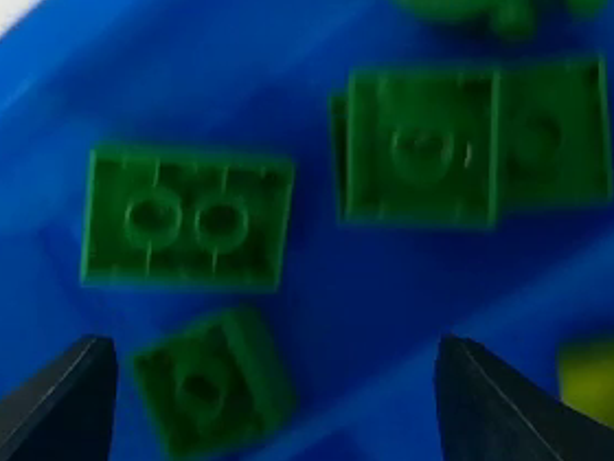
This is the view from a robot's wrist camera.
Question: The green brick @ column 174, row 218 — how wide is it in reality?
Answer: 3.1 centimetres.

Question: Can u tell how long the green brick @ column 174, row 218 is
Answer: 4.7 centimetres.

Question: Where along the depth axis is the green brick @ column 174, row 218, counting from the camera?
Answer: 20.4 centimetres.

